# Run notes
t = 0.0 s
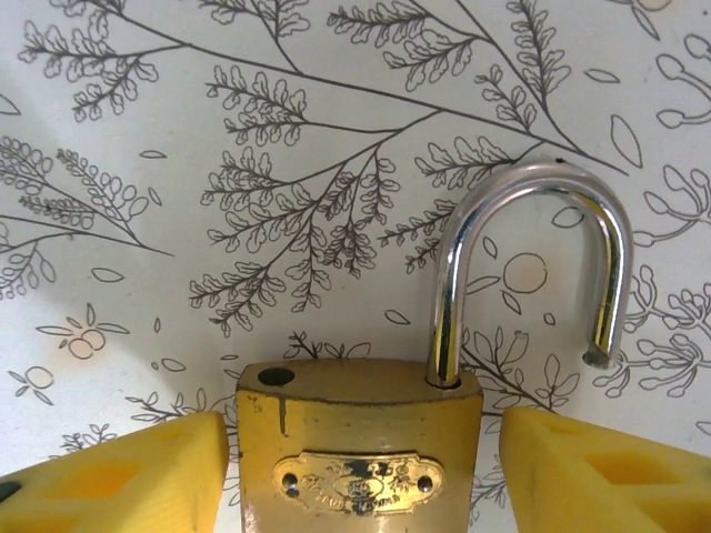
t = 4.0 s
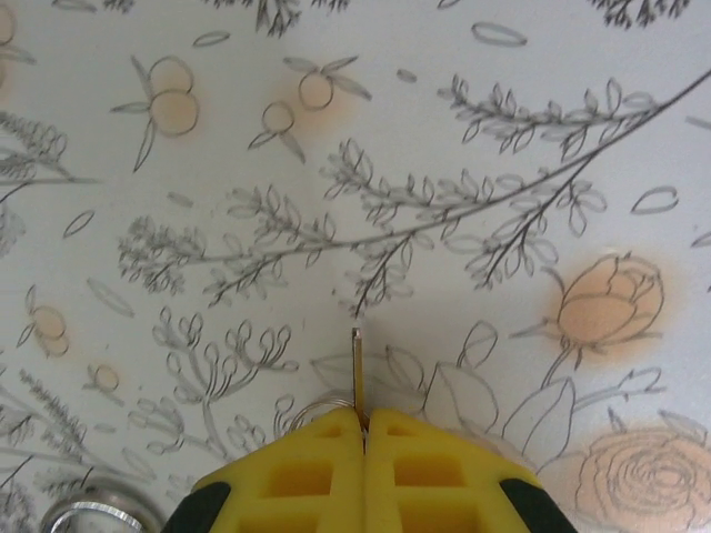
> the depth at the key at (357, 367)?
9.4 centimetres.
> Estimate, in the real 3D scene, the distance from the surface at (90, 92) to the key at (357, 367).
8.1 centimetres.
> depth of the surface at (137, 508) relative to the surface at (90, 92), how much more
2.8 centimetres.
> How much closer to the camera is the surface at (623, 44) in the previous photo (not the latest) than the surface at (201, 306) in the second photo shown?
2.1 centimetres.
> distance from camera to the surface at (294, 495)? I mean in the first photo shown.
8.4 centimetres.
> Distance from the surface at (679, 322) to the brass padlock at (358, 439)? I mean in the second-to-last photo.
7.2 centimetres.
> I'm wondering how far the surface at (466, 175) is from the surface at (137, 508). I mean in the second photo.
12.3 centimetres.
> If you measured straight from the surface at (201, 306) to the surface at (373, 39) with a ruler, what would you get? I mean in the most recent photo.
6.6 centimetres.
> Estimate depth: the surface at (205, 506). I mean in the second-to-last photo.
8.2 centimetres.
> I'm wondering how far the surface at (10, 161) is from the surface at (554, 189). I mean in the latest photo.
11.9 centimetres.
